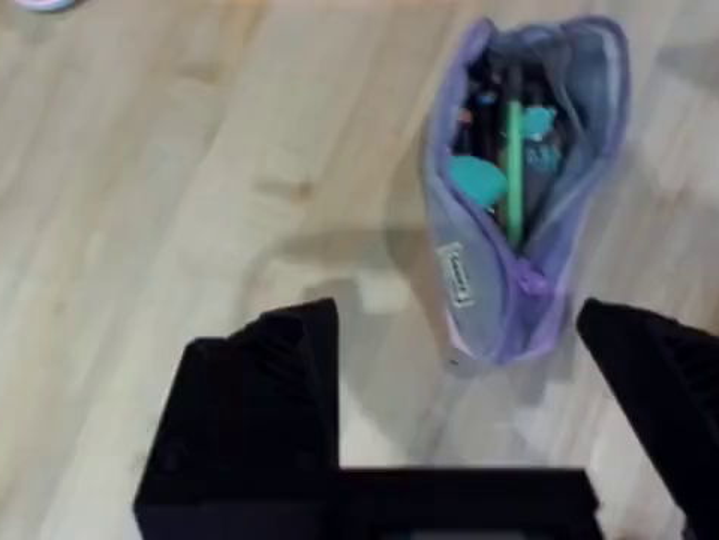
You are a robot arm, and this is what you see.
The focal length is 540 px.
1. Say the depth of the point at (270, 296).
roughly 40.2 cm
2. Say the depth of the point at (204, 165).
roughly 41.2 cm
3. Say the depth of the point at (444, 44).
roughly 41.2 cm
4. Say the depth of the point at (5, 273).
roughly 41.3 cm
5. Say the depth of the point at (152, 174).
roughly 41.3 cm
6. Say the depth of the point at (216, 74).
roughly 41.8 cm
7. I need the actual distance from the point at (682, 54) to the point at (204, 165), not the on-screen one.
roughly 35.8 cm
